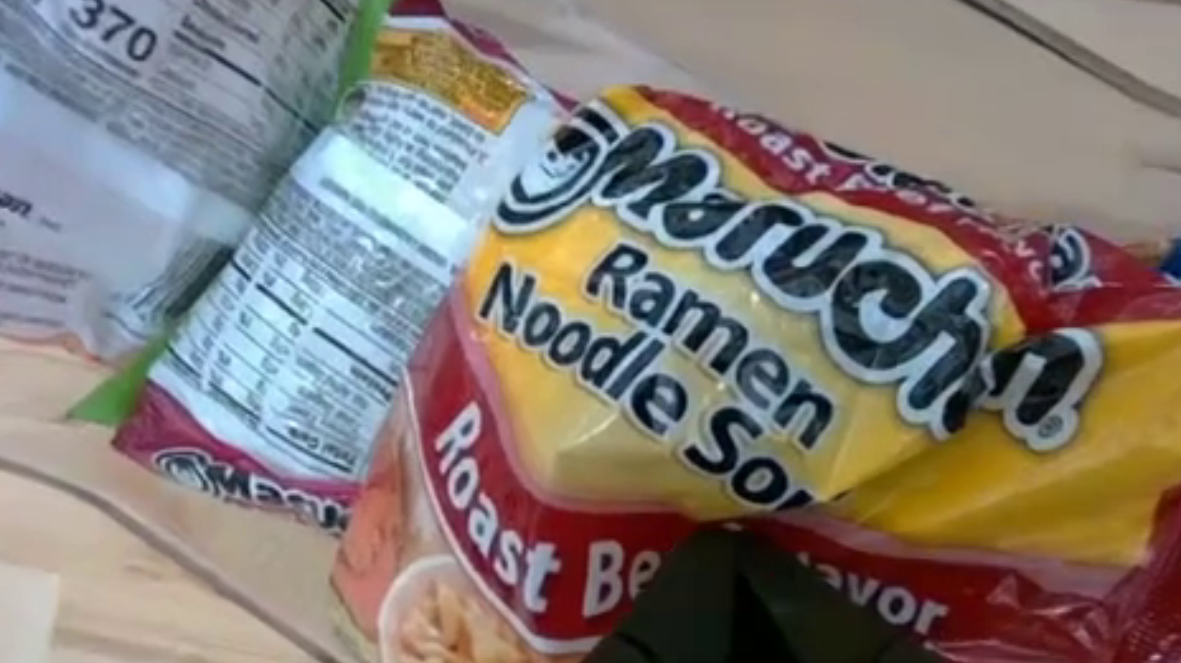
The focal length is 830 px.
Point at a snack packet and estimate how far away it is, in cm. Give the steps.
Location: (265, 397)
Endpoints: (221, 495), (468, 28)
Apparent span = sqrt((468 - 221)^2 + (495 - 28)^2) = 528 px
Actual span: about 10.1 cm
Distance = focal length * actual span / apparent span = 830 * 10.1 / 528 = 15.9 cm
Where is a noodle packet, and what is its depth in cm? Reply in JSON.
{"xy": [1040, 433], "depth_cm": 10.7}
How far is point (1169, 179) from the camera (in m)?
0.222
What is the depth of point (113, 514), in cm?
24.5
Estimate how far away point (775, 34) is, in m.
0.230
